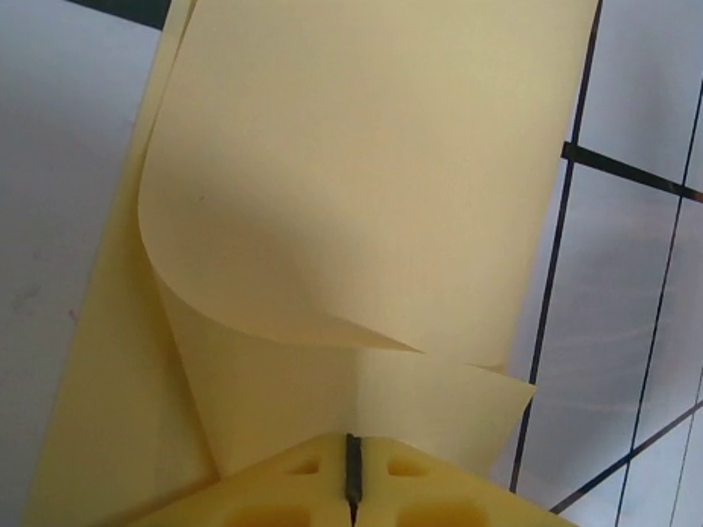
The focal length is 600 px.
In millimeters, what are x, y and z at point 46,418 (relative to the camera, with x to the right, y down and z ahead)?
(-31, 16, 61)

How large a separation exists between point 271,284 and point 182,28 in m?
0.033

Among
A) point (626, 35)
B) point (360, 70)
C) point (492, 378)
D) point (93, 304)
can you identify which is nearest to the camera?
point (93, 304)

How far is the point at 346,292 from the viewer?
0.092 m

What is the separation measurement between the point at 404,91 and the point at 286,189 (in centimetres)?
2.7

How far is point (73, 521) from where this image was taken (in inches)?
2.58

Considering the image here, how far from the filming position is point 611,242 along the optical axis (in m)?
0.171

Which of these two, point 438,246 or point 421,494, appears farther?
point 438,246

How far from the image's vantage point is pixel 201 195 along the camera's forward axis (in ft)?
0.228

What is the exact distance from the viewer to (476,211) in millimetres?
115

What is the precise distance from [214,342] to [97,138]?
0.092ft

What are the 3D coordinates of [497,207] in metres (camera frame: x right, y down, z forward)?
(0.029, -0.011, 0.120)

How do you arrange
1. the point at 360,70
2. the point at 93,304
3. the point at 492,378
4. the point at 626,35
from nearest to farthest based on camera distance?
the point at 93,304, the point at 360,70, the point at 492,378, the point at 626,35

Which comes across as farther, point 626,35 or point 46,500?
point 626,35

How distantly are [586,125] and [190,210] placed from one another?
0.361ft

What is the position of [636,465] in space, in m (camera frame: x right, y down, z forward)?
(0.113, 0.080, 0.239)

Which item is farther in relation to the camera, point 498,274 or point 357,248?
point 498,274

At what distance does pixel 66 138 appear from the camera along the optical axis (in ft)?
0.187

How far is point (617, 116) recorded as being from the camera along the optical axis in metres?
0.158

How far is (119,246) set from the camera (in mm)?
63

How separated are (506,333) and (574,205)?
0.127 feet

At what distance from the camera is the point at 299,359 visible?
0.283 ft

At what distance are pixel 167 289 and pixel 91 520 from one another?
0.027 metres
